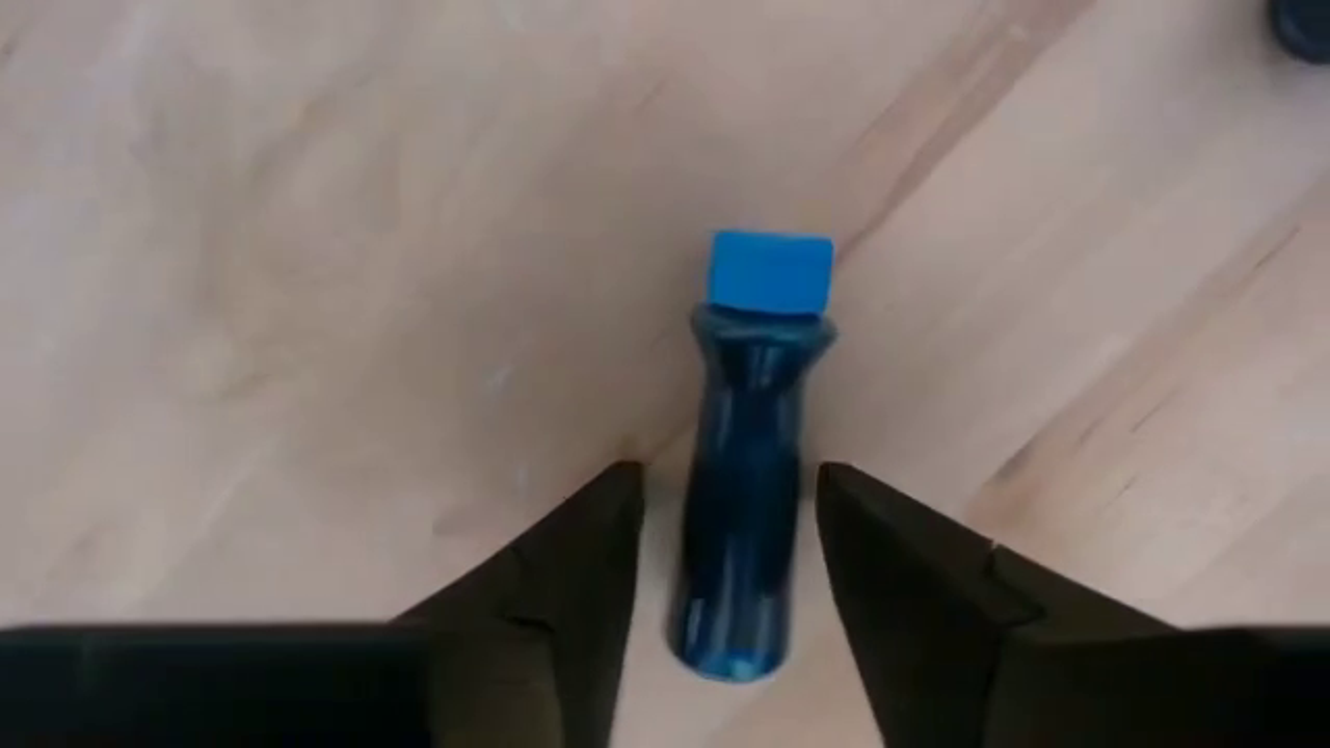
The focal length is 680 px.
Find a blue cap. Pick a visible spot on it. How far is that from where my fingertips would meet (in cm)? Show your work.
Where the fingertips would meet: pixel (732, 497), depth: about 11.0 cm
Blue cap: pixel (769, 273), depth: about 8.0 cm
Ahead = object depth - fingertip depth = 8.0 - 11.0 = -3.0 cm
Right of the fingertips: about 0.2 cm
Down from the fingertips: about -3.2 cm
Total distance = sqrt(ahead^2 + right^2 + down^2) = sqrt((-3.0)^2 + 0.2^2 + (-3.2)^2) = 4.4 cm
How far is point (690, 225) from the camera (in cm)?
9.4
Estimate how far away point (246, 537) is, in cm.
10.2
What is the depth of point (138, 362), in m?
0.092
